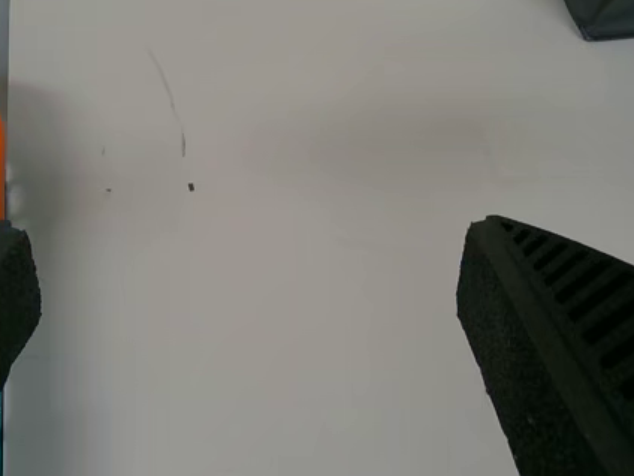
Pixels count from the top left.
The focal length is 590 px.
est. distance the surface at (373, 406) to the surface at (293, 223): 132 millimetres
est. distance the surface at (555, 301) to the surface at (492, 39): 461 millimetres
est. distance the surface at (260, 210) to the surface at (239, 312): 74 millimetres
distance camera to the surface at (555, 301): 91 millimetres
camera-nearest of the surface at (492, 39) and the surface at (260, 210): the surface at (260, 210)
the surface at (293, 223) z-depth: 417 millimetres
